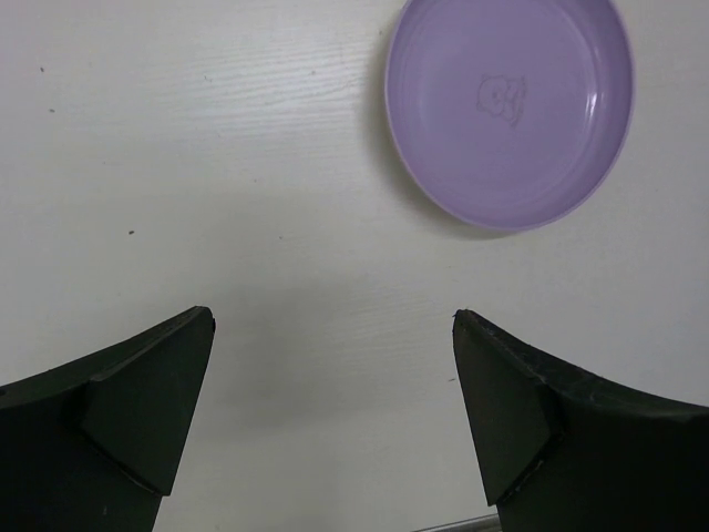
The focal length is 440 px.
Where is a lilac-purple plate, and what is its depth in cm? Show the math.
Position in the image: (511, 91)
Edges: (389, 115), (629, 115)
Size in pixels = 629 - 389 = 240 px
Physical size ≈ 18.7 cm
Depth = focal length × physical size / size in pixels = 440 × 18.7 / 240 = 34.3 cm
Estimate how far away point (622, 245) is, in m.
0.38
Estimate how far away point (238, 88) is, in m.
0.31
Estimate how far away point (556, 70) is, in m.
0.34
